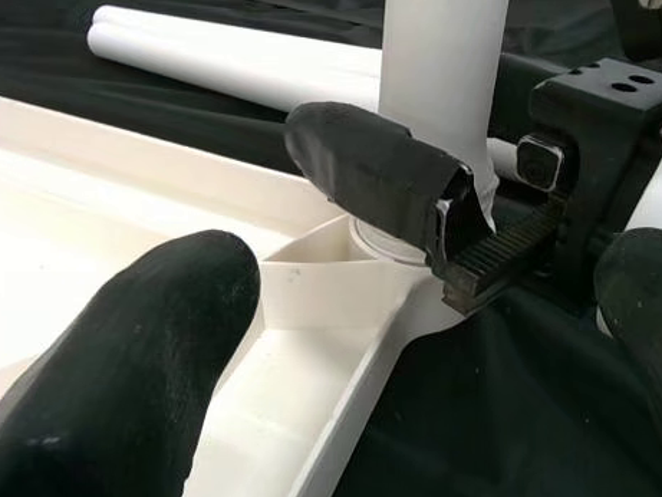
The camera sees the point at (388, 15) at a depth of 14.4 centimeters.
From the viewpoint, the point at (134, 197) is farther than the point at (401, 59) by approximately 12.2 centimeters.
The point at (447, 331) and the point at (543, 458) differ in depth, and the closer of them is the point at (543, 458).
The distance from the camera to the point at (527, 431) is 19.5 centimeters.
The point at (296, 365) is at a depth of 19.5 centimeters.
As the crow flies, the point at (401, 59) to the point at (134, 197) is 16.3 centimeters.
The segment joining the point at (296, 365) and the point at (543, 458) has a length of 8.7 centimeters.
